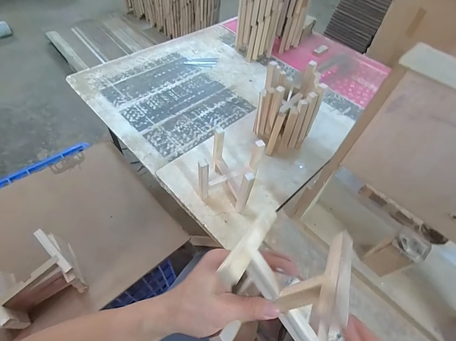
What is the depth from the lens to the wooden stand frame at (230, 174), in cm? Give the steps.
Edges: (260, 139), (236, 211)
True size across the line of sight ~ 18.8 cm
Size in pixels = sqrt((260 - 236)**2 + (211 - 139)**2) = 76 px
Focal length ~ 250 px
Distance from the camera = focal length * true size / size in pixels = 250 * 18.8 / 76 = 61.8 cm
